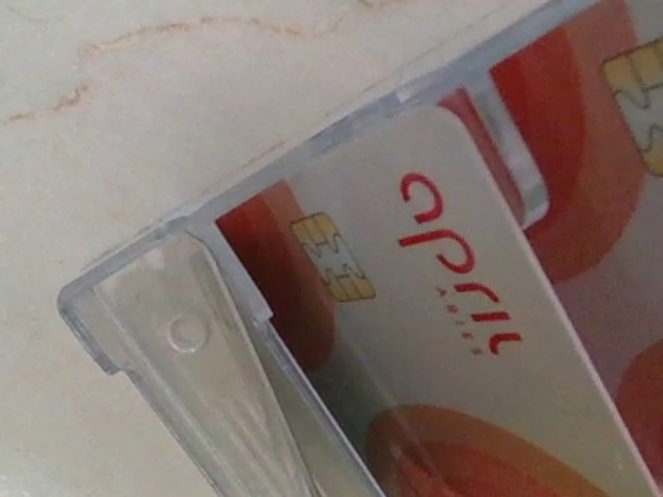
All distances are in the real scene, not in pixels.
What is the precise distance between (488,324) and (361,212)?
0.016 m

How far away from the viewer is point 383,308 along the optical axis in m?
0.074

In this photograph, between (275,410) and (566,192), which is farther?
(275,410)

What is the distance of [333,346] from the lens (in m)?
0.086

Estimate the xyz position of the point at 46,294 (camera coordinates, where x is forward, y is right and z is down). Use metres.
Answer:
(0.121, -0.050, 0.008)

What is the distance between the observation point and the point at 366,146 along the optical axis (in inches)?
2.47

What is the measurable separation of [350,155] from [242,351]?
0.068 meters

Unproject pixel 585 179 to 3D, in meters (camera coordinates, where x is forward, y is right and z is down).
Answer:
(0.064, 0.024, -0.006)

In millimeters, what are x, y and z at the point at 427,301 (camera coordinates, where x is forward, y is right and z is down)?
(68, 10, 5)

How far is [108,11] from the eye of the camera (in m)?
0.115

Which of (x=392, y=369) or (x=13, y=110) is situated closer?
(x=392, y=369)

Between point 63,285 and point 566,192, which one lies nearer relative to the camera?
point 566,192

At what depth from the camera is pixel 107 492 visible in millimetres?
128

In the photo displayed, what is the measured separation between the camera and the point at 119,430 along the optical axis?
126 mm

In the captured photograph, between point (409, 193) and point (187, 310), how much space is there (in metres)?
0.071

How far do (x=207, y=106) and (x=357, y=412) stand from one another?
0.195ft

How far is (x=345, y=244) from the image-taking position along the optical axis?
0.073 m

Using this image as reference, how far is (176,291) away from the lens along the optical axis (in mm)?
122

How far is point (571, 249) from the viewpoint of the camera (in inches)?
2.74
